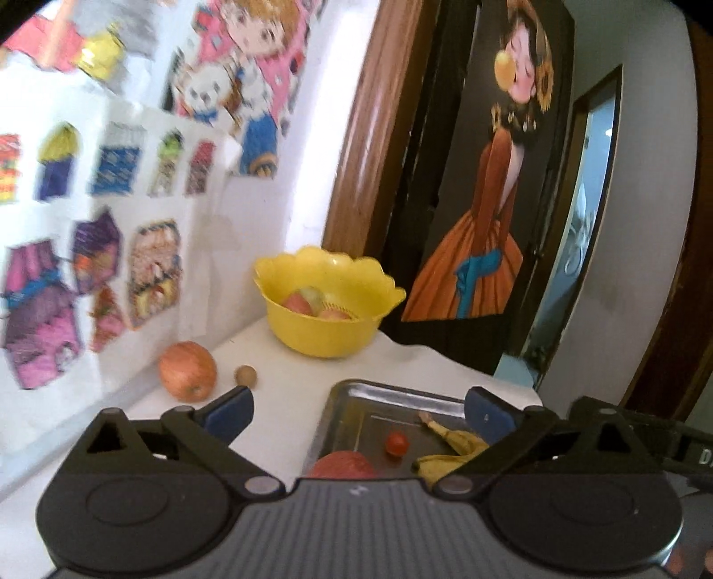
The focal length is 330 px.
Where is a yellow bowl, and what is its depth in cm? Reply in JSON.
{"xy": [328, 332], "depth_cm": 42.0}
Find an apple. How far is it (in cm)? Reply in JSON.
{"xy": [187, 371], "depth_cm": 29.9}
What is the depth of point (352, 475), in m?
0.213
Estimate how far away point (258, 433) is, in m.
0.312
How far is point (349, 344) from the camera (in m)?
0.452
